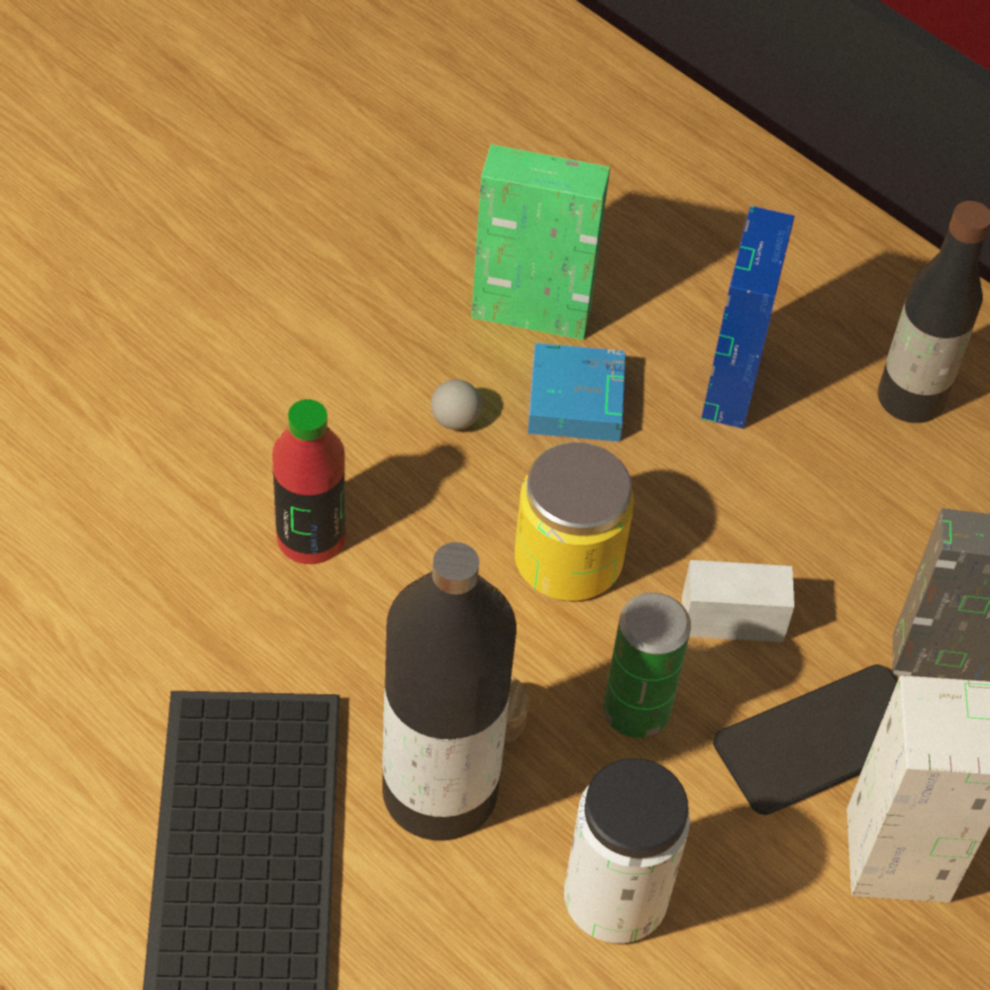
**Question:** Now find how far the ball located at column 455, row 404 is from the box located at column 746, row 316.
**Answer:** Roughly 0.25 m.

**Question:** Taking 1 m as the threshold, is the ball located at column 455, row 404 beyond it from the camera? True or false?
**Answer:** true

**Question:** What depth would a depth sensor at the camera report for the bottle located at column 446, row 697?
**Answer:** Its depth is about 1.46 m.

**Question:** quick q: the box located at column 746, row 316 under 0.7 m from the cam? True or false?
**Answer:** false

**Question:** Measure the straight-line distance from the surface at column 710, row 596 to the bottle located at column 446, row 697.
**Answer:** Just about 0.33 m.

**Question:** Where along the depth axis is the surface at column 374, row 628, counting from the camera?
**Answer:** About 1.74 m.

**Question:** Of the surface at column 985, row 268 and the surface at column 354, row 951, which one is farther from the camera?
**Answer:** The surface at column 985, row 268 is more distant.

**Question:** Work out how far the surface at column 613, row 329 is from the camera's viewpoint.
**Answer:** Around 1.93 m.

